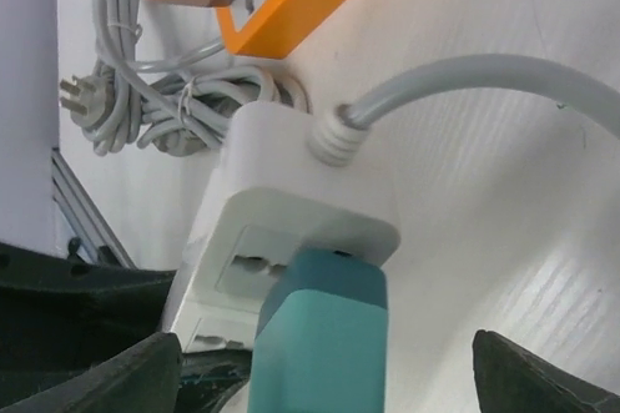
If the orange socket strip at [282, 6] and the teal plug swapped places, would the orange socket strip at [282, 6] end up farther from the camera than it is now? No
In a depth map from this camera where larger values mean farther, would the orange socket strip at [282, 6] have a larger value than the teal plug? Yes
